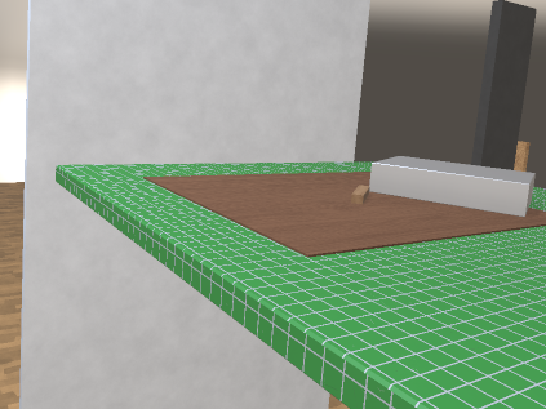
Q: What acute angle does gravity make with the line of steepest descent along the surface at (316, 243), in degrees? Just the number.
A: 90
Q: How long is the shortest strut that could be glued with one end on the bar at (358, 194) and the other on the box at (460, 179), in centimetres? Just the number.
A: 2.3
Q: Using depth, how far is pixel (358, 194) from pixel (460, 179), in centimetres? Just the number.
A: 14.9
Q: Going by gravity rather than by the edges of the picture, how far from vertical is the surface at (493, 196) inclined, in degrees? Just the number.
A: 0
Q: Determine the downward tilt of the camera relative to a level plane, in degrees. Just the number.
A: 12
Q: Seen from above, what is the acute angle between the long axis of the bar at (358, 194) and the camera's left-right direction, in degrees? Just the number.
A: 74
